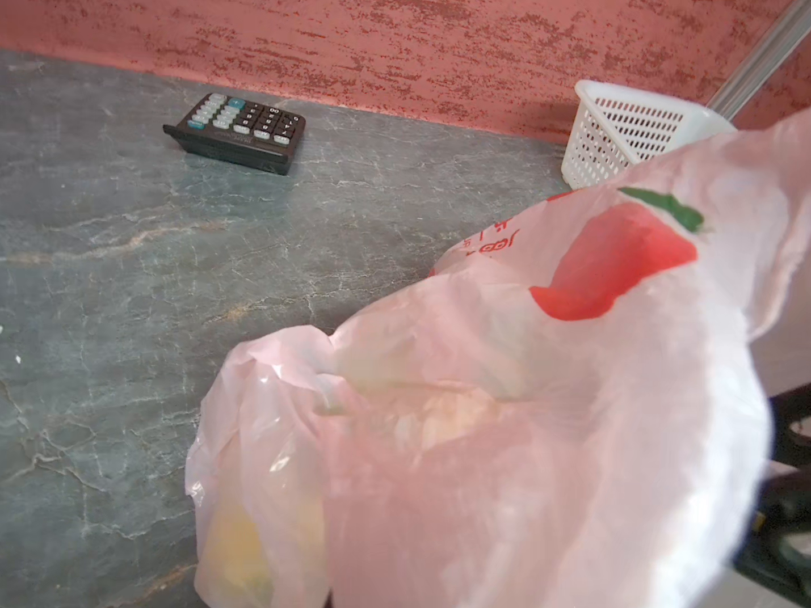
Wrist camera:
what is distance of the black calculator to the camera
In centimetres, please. The range from the camera to the black calculator is 41.5 cm.
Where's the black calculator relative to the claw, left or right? The side of the gripper that the black calculator is on is the left.
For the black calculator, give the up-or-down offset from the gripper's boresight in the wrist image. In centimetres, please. To bring the jaws onto the black calculator vertically in the wrist view, the gripper should travel 8.6 cm up.
